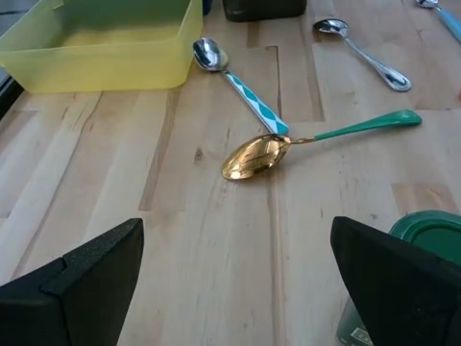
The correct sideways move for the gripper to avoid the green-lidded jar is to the left.
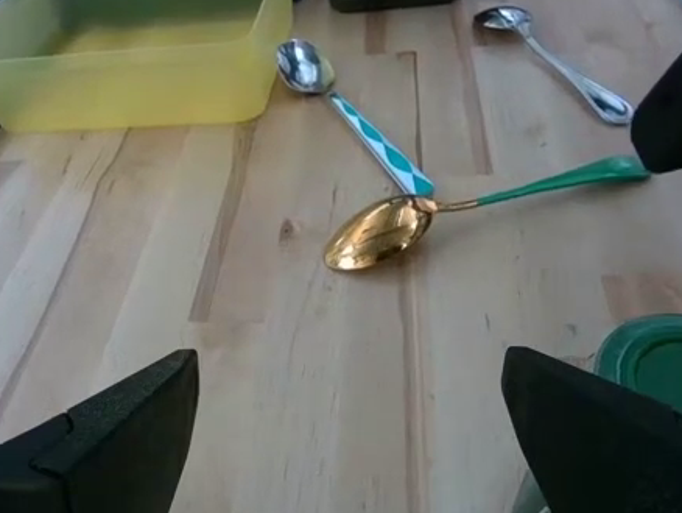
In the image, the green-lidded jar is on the right.
